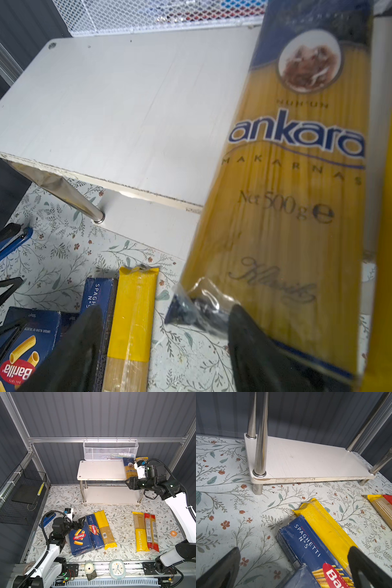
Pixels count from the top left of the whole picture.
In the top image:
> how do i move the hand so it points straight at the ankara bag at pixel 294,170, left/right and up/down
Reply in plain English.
To aim the arm at the ankara bag at pixel 294,170, jog it 72 millimetres to the right and 43 millimetres up.
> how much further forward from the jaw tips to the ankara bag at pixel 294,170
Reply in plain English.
Ignoring sideways offset, the ankara bag at pixel 294,170 is ahead of the fingertips along the gripper's axis by 50 millimetres.
